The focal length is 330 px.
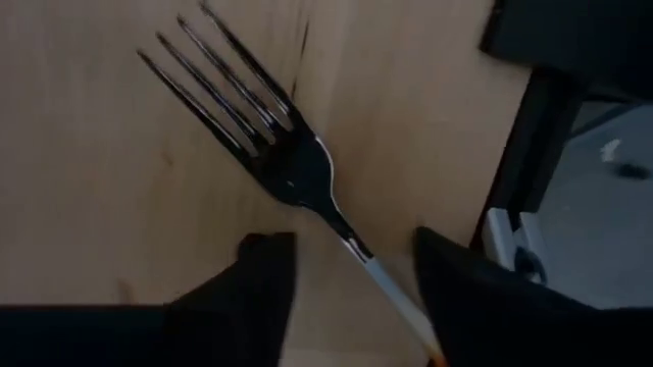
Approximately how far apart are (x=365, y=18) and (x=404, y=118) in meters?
0.026

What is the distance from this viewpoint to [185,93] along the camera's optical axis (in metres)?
0.078

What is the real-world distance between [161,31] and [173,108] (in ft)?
0.055

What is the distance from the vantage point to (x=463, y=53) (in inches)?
3.20

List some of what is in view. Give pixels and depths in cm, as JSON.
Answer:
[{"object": "fork", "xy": [275, 143], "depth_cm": 8.4}]

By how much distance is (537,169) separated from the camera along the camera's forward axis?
9.2cm

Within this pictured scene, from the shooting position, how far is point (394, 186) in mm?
91

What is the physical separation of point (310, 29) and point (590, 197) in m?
0.094

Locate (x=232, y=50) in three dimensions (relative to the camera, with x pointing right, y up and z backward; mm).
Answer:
(-22, 32, -76)

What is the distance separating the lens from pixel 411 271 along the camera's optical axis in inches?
4.00

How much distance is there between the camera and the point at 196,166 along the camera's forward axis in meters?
0.083

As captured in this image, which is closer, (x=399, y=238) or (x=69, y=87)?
(x=69, y=87)

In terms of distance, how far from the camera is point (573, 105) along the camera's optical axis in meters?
0.086

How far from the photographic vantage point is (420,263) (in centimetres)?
9.6

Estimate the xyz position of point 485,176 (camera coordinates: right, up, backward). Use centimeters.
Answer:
(4.4, 0.3, -9.3)

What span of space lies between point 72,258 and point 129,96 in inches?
1.99
